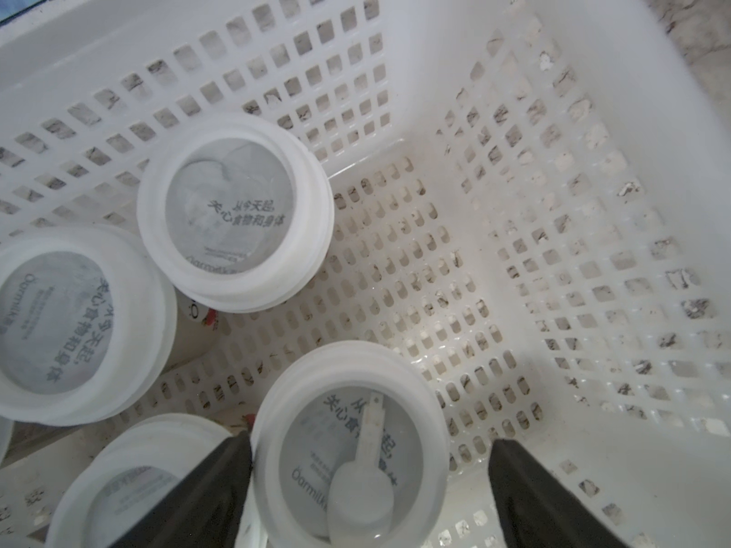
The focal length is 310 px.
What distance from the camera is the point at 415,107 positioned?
174 mm

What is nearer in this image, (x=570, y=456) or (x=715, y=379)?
(x=715, y=379)

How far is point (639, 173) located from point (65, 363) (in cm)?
20.1

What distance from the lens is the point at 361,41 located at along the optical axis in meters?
0.134

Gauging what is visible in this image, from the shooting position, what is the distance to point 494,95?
12.5cm

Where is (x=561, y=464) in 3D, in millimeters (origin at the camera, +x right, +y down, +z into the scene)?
(104, 94, 160)

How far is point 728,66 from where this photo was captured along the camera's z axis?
0.661ft

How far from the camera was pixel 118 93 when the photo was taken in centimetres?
11.0

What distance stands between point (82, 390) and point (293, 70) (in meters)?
0.140

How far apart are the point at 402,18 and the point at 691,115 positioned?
10.5cm

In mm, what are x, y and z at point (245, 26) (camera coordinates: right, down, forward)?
(-43, -83, 112)

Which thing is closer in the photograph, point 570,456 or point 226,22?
point 226,22

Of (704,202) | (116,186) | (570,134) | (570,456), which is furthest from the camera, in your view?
(570,456)

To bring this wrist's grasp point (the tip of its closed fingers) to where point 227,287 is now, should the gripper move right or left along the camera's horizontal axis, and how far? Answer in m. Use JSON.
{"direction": "left", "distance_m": 0.050}

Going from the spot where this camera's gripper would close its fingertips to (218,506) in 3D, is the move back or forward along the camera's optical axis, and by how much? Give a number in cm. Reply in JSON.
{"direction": "back", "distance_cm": 1.8}

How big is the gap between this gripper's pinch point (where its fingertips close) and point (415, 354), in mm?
97

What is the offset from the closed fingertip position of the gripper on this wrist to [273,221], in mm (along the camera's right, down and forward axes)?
(-35, -70, 19)

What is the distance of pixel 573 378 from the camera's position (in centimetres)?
15.8

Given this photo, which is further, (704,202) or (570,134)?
(570,134)

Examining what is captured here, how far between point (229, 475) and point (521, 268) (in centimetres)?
14.8

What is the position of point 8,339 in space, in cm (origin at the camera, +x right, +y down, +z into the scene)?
(-13.2, 2.3, 11.5)

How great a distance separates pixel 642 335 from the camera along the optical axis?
0.361ft

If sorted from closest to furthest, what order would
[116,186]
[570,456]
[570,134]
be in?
[570,134], [116,186], [570,456]

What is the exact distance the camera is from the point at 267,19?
4.45 inches

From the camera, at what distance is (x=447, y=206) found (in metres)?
0.190

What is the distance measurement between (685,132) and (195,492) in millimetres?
147

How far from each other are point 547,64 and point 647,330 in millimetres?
92
